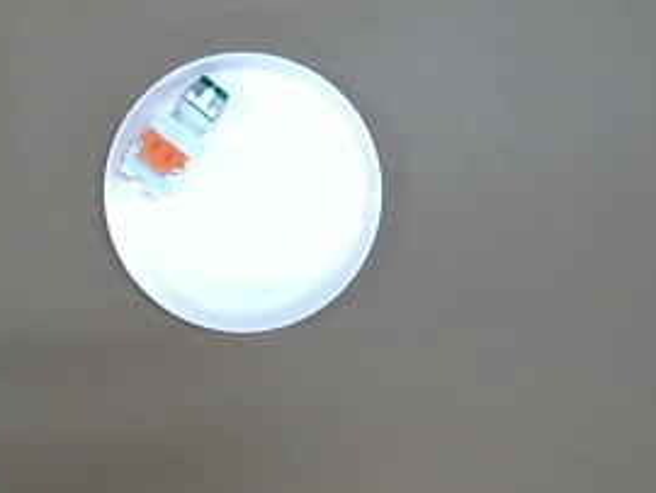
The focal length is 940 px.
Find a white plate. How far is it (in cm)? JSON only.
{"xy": [256, 241], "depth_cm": 64.1}
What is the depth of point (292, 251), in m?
0.641
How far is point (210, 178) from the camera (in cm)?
63.7
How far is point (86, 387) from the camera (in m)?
0.658
